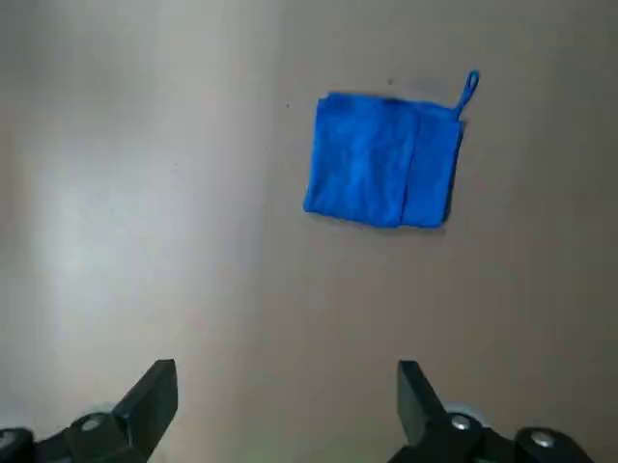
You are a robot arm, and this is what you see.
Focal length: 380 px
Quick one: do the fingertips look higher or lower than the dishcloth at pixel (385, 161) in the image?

Lower.

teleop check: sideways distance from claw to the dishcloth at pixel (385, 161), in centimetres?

Right 9.8 centimetres.

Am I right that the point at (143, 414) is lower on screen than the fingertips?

Yes.

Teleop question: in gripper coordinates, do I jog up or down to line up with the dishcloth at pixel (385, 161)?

Up.

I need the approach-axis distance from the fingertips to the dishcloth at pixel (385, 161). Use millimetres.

Around 309 millimetres.

